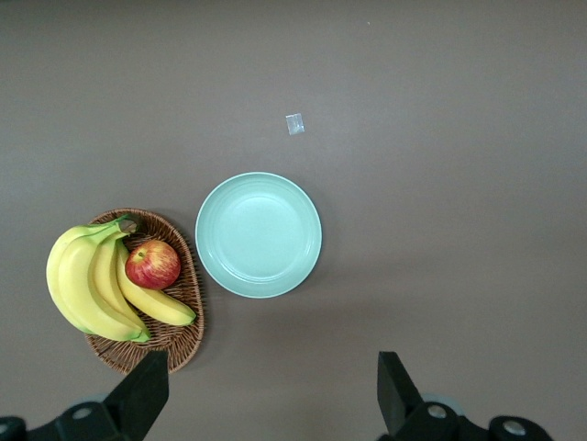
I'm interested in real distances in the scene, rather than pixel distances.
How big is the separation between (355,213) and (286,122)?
17.9 centimetres

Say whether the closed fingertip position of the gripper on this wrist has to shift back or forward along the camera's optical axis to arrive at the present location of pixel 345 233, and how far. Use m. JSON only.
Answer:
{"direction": "forward", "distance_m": 0.404}

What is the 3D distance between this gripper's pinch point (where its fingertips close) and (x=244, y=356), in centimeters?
46.8

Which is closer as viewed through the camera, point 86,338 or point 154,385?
point 154,385

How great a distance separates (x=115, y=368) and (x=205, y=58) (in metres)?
0.524

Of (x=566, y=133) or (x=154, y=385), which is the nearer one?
(x=154, y=385)

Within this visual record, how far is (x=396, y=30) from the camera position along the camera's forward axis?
1.749 ft

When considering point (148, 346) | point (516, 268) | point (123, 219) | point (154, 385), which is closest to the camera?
point (154, 385)

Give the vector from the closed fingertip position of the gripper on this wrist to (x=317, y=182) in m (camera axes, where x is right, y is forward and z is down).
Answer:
(0.044, 0.398, -0.129)

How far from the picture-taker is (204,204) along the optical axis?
21.64 inches

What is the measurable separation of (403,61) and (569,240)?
0.378m

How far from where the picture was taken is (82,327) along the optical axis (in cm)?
50.4

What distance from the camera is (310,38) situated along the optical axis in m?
0.542

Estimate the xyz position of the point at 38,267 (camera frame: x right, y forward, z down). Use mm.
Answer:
(-443, 607, 74)

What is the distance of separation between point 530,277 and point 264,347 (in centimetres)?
44.2

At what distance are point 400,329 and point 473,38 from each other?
462mm

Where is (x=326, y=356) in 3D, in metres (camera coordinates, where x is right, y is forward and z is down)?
(0.051, 0.589, 0.218)

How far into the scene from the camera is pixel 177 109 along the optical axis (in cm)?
56.5

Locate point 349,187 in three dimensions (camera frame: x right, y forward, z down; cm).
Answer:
(8.4, 56.0, -5.8)

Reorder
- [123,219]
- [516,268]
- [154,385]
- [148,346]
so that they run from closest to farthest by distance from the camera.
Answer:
[154,385]
[123,219]
[516,268]
[148,346]

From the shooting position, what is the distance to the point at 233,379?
0.603m

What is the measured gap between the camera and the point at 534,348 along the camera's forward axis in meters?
0.567

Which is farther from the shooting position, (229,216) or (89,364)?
(89,364)

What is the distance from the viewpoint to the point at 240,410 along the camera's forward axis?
0.607 metres

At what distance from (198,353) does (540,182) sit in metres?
0.614

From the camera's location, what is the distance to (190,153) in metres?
0.570

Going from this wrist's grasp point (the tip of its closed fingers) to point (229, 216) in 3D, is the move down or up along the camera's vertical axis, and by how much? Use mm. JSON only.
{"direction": "up", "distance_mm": 75}
